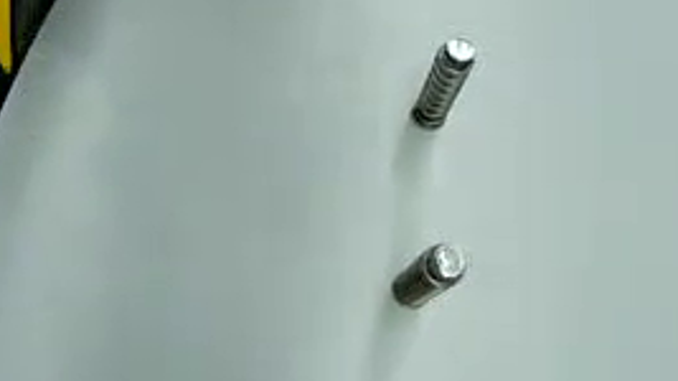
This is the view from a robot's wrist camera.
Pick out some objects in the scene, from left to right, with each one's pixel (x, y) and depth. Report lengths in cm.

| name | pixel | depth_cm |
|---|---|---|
| silver metal cylinder | [438, 270] | 17.7 |
| silver metal cylinder | [453, 62] | 20.0 |

